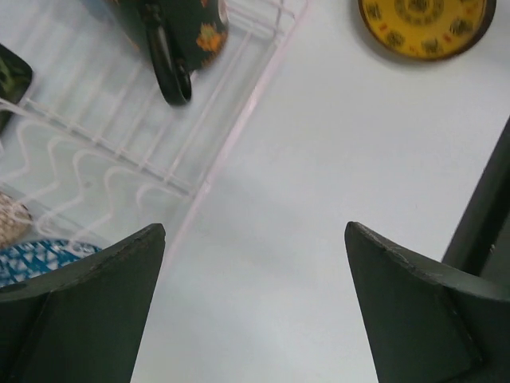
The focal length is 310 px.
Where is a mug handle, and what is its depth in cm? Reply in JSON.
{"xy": [170, 68], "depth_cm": 25.5}
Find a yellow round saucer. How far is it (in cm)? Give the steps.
Pixel: (424, 29)
Edges: (370, 29), (486, 29)
Size in the image = 486 - 370 = 116 px
Actual size ~ 12.7 cm
Distance = focal length * actual size / size in the image = 310 * 12.7 / 116 = 33.9 cm
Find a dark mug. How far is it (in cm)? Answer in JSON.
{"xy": [181, 35], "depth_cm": 27.4}
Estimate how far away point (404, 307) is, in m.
0.090
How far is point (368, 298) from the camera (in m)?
0.121
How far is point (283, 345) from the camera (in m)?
0.332
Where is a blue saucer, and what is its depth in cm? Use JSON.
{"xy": [25, 261], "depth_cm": 27.2}
